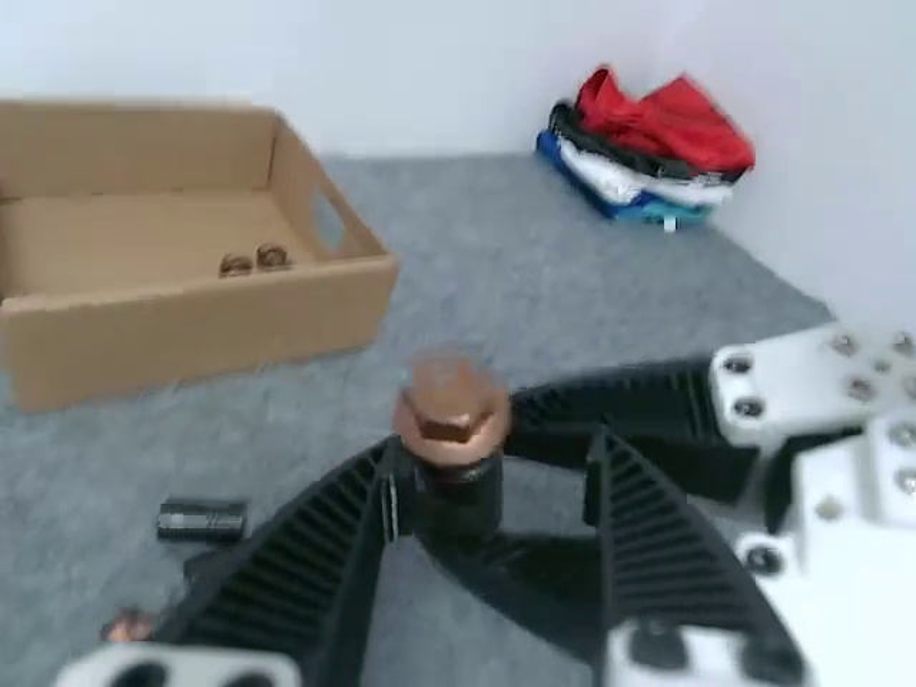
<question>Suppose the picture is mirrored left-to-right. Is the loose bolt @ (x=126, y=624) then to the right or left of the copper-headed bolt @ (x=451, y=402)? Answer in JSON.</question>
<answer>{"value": "right"}</answer>
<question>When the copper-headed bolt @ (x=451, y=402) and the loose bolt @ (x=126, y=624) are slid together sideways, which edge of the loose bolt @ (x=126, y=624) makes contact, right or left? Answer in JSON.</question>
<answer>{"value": "right"}</answer>
